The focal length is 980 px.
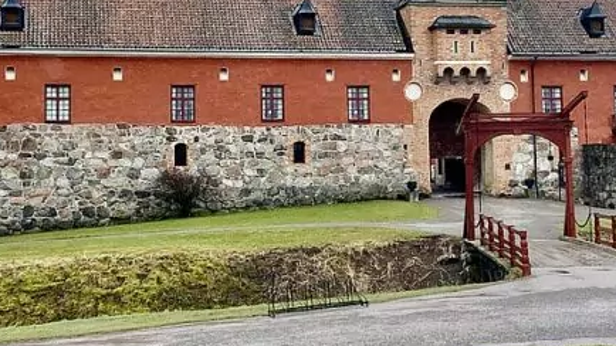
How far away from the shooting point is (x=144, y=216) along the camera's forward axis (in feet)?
112

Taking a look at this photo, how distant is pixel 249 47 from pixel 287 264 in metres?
13.4

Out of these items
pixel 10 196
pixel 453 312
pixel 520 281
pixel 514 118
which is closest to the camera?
pixel 453 312

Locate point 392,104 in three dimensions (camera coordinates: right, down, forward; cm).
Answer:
(314, -257, 3614)

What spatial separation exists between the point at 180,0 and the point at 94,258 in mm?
15198

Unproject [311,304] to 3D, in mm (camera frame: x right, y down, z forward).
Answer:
(66, 2374, 17977)

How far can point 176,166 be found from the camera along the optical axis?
34565mm

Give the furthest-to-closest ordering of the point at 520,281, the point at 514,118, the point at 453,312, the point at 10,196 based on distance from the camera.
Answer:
the point at 10,196 → the point at 514,118 → the point at 520,281 → the point at 453,312

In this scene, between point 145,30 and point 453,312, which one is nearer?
point 453,312

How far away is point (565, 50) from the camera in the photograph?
120 ft

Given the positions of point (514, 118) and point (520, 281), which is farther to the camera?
point (514, 118)

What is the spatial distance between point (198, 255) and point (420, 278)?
5422 mm

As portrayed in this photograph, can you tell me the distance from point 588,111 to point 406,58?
23.7ft

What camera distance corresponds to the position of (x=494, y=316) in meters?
14.7

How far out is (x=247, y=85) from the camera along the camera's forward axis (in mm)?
35096

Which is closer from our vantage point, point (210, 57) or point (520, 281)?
point (520, 281)

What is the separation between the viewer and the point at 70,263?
76.5 feet

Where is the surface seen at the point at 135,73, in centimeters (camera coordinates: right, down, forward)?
(-606, -353, 3418)

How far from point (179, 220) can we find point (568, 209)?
44.5 ft

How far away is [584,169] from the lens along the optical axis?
3602 centimetres

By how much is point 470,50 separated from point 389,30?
314 centimetres

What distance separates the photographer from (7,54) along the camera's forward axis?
33.0m

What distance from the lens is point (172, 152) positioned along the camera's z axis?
3453 centimetres
